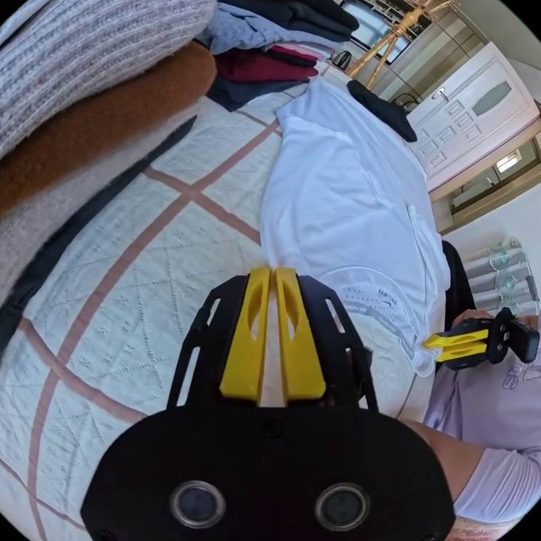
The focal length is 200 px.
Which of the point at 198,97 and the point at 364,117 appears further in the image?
the point at 364,117

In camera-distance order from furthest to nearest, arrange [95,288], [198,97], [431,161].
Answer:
[431,161] → [198,97] → [95,288]

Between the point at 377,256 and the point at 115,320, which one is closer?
the point at 115,320

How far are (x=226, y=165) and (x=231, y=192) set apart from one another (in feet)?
0.140

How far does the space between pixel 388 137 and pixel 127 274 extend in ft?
2.604

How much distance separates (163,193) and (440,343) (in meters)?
0.448

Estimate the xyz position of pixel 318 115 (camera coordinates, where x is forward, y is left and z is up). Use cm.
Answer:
(37.3, -11.1, 35.0)

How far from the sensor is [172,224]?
17.6cm

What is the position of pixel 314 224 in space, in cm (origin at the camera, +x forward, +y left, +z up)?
(24.3, -5.5, 5.7)

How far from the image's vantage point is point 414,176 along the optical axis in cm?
50.8

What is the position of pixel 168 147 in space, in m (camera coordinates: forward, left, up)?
(0.192, 0.118, 0.144)

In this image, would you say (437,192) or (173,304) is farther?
(437,192)

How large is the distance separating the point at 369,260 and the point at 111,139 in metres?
0.313

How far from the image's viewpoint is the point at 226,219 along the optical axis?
20.0cm

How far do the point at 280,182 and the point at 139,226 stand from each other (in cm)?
17.3

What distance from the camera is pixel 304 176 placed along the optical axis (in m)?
0.268

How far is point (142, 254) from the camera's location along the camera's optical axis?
0.157 m

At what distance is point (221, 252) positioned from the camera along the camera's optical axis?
187mm

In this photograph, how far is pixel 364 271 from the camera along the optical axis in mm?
251

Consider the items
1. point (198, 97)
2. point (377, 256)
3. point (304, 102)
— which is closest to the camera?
point (198, 97)

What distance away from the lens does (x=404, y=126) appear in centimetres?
60.8

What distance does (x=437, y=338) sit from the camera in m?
0.261

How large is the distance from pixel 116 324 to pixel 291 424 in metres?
0.155
